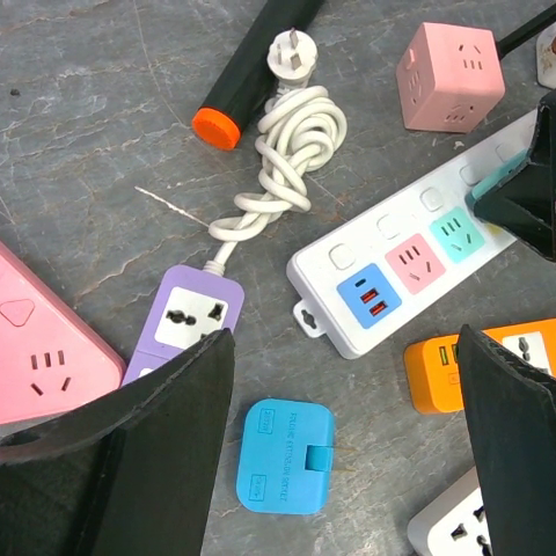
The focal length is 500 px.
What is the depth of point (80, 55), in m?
0.35
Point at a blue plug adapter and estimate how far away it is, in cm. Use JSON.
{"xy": [289, 429], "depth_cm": 30.5}
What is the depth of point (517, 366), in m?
0.11
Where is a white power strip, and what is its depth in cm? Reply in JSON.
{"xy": [374, 272], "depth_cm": 33.4}
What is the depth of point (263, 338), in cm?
33.1
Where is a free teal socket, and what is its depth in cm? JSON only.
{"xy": [455, 232], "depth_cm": 36.1}
